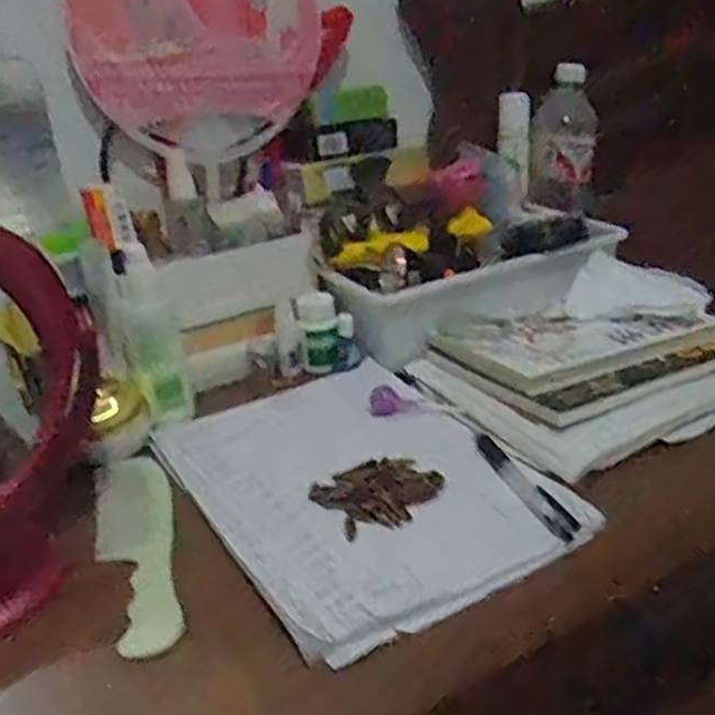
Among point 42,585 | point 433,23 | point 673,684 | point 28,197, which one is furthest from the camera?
point 433,23

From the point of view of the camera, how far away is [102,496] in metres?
0.607

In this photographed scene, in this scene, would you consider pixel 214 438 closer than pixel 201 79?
Yes

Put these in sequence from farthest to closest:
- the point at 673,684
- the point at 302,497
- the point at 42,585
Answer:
1. the point at 673,684
2. the point at 302,497
3. the point at 42,585

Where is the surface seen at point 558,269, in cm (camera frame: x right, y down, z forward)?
(17.8, -7.8, 73.8)

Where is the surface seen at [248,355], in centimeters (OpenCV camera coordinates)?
(-9.7, -0.2, 74.9)

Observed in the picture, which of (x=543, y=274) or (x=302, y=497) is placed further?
(x=543, y=274)

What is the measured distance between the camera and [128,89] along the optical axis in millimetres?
745

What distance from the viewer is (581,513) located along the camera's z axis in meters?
0.524

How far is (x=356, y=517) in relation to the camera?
0.551 m

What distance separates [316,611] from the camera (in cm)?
46.6

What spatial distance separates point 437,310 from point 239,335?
0.177 meters

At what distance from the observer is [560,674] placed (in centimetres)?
64.8

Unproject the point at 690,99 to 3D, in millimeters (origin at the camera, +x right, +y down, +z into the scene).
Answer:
(285, -222, 714)

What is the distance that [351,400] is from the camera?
0.694 metres

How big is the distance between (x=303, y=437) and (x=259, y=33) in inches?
15.45

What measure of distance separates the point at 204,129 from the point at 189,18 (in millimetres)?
97

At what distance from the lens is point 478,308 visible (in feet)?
2.399

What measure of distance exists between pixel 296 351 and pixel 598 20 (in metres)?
0.453

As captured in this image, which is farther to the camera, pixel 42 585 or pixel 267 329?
pixel 267 329

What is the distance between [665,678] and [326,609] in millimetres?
324

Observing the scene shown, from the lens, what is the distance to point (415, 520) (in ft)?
1.798

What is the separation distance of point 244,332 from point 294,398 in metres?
0.081
